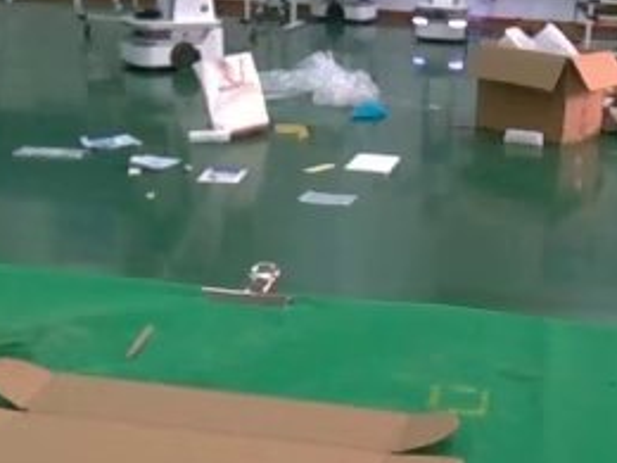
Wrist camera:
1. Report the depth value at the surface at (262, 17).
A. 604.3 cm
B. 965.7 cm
A.
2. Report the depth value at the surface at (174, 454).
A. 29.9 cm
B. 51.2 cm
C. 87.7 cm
B.
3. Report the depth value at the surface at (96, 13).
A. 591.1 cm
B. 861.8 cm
A.
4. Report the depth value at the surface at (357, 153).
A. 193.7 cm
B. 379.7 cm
B.
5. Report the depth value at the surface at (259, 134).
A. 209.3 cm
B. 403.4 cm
B.
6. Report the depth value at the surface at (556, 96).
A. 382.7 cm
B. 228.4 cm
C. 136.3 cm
A.
